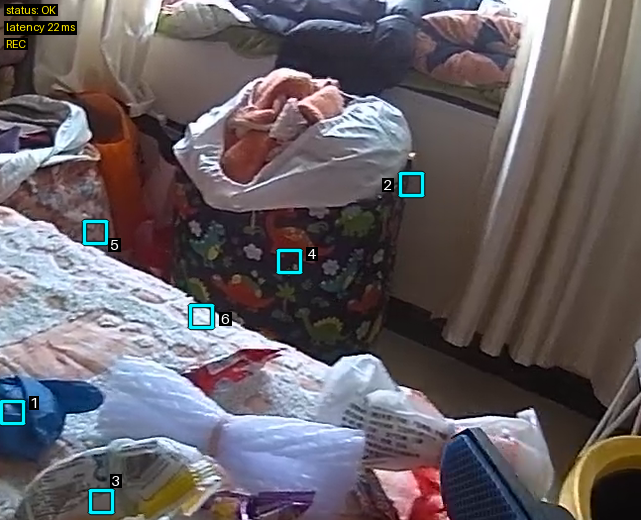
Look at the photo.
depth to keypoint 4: 127 cm
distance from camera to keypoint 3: 23 cm
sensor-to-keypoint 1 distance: 29 cm
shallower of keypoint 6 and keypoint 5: keypoint 6
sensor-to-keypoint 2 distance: 156 cm
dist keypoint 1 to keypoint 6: 22 cm
